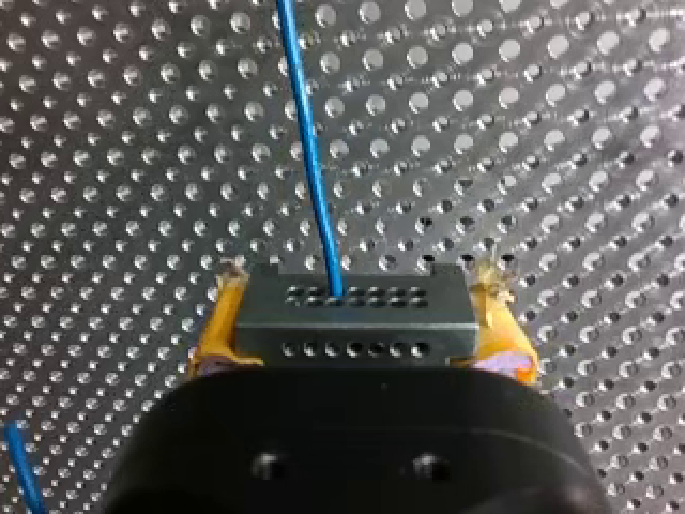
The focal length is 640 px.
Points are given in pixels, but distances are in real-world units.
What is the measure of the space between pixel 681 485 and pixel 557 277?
13.9cm

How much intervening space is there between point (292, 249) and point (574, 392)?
166 mm

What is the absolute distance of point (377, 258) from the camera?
1.083ft

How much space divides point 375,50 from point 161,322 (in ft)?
0.660

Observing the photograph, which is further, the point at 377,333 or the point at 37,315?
the point at 37,315

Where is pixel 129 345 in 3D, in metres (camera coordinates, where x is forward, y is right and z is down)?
(0.392, -0.129, 0.054)

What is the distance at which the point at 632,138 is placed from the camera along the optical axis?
28.1 cm

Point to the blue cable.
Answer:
(313, 150)

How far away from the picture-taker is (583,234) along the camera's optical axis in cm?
30.1

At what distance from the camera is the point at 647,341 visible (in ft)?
1.026

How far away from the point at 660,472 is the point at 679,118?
187 mm

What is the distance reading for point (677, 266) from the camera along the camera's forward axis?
0.297 m

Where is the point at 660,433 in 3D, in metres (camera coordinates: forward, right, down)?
(0.330, 0.165, 0.092)

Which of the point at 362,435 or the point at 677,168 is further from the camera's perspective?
the point at 677,168

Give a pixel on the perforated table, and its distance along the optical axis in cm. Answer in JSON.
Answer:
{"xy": [649, 161], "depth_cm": 28.3}

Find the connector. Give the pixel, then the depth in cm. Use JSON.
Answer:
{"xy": [349, 333], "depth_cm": 11.0}

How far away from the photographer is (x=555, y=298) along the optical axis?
1.041ft

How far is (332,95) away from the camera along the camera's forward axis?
0.302 m

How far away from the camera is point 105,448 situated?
432mm

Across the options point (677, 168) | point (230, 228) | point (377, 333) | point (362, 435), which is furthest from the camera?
point (230, 228)
